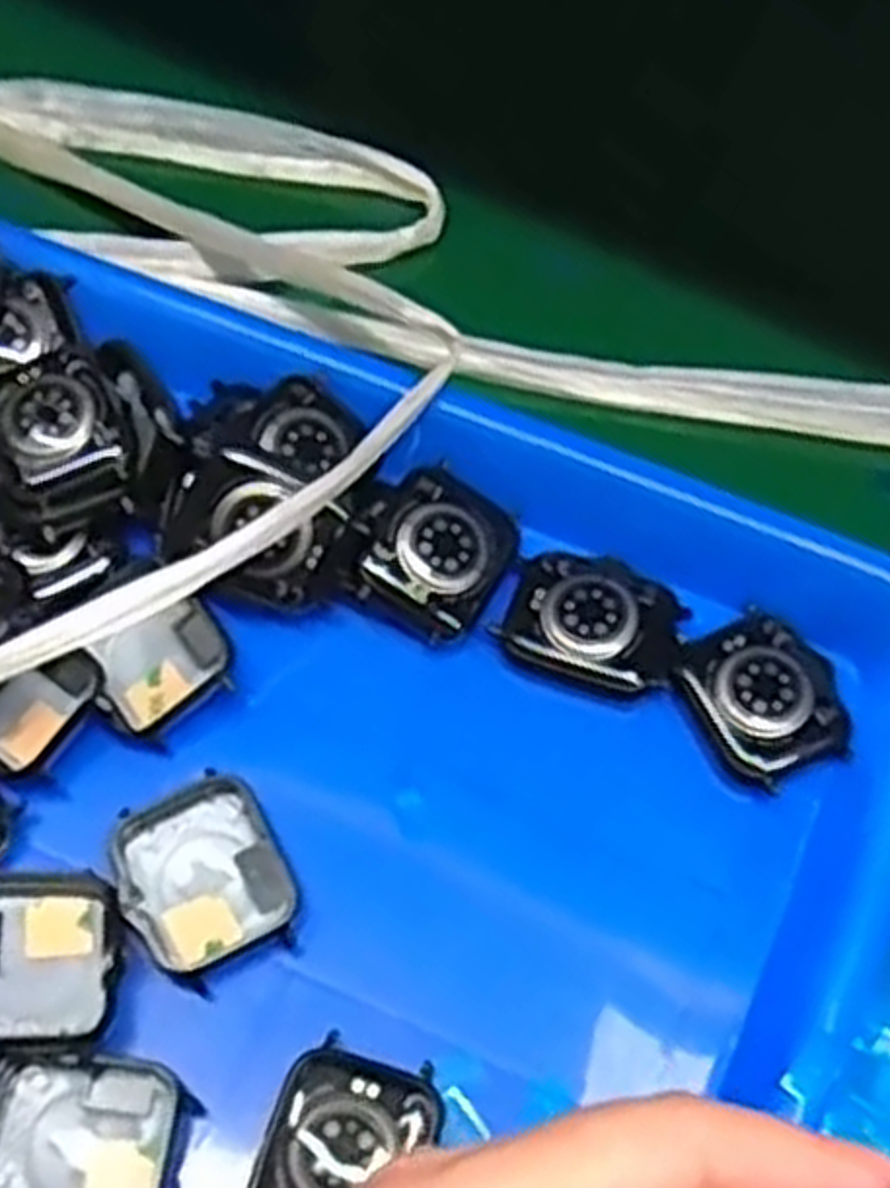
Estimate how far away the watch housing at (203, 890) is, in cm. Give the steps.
Edge pixels: (161, 799), (239, 956)
Real size ≈ 4.3 cm
Size in the image = √((239 - 161)² + (956 - 799)²) = 175 px
Focal length ≈ 1440 px
Distance = focal length · real size / size in the image = 1440 · 4.3 / 175 = 35.4 cm
